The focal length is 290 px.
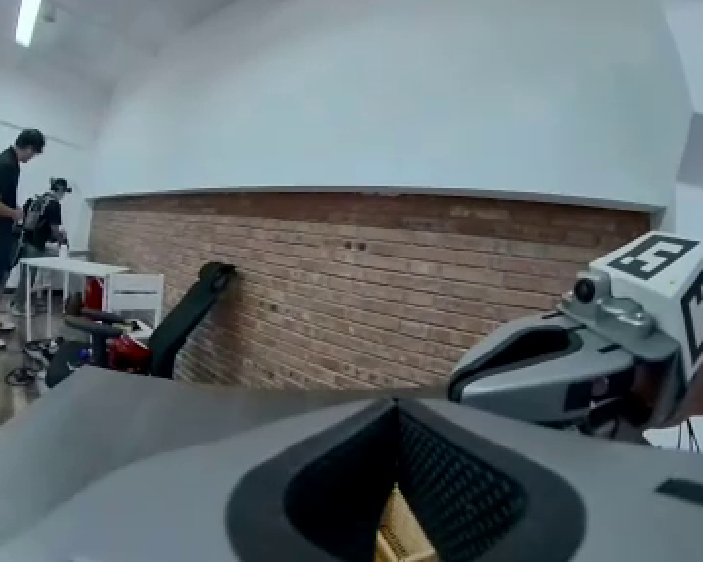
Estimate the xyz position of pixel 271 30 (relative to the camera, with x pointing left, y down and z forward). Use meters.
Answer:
(0.554, -1.550, 1.474)

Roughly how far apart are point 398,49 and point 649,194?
1112 mm

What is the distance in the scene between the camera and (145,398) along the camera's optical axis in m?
0.64

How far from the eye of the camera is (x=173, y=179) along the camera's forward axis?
1914mm

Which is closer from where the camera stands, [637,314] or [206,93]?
[637,314]

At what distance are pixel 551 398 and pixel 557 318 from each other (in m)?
0.08

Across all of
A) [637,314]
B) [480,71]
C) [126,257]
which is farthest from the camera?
[126,257]

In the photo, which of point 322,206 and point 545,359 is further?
point 322,206

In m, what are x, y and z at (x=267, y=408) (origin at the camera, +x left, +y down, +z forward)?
(0.214, 0.320, 0.719)

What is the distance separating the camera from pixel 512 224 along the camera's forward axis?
951mm

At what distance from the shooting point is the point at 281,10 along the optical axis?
1448 millimetres

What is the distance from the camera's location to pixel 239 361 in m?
1.70

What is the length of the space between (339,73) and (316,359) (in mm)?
1352

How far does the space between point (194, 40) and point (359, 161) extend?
7.866ft

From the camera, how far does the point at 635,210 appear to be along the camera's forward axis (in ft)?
2.21

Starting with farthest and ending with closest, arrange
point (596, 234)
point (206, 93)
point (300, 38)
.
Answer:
point (206, 93) → point (300, 38) → point (596, 234)

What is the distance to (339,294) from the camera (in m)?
1.33

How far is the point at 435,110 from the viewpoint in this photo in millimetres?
950

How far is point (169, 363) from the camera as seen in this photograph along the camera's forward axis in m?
1.44

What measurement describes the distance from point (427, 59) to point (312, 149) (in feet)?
2.06

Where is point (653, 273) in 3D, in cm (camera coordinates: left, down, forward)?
(-18.3, 0.0, 12.7)

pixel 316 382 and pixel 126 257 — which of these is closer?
pixel 316 382

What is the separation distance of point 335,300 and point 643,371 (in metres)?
1.25
